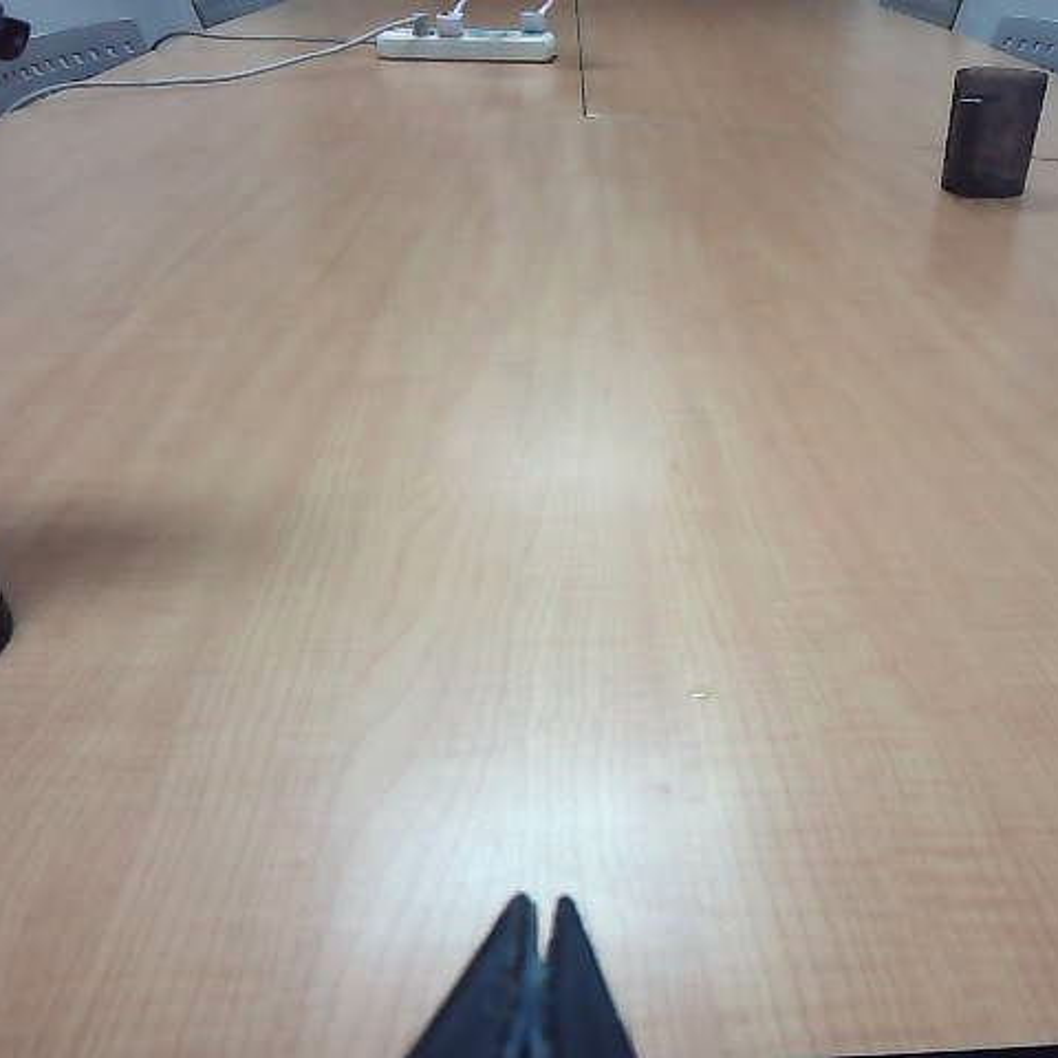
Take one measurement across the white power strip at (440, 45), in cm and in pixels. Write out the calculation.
Actual span ≈ 26.9 cm
Edges: (378, 45), (554, 45)
Span in pixels = 554 - 378 = 176 px
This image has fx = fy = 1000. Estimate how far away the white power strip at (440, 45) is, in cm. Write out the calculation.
Depth = focal length × actual span / span in pixels = 1000 × 26.9 / 176 = 152.8 cm
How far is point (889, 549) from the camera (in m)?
0.387
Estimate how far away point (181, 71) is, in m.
1.433
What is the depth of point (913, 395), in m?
0.510
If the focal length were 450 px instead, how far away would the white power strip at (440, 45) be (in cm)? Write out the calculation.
Depth = focal length × actual span / span in pixels = 450 × 26.9 / 176 = 68.8 cm
